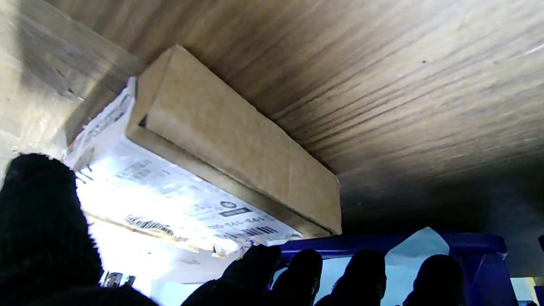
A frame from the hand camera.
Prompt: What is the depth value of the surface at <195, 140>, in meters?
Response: 0.078 m

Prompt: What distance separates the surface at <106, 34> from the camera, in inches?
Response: 3.2 in

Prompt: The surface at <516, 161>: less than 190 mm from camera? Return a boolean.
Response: true

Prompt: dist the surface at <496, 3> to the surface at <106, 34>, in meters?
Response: 0.107 m

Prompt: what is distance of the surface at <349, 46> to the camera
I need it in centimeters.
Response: 7.9 cm

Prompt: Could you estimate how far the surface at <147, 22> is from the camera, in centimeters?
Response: 7.8 cm

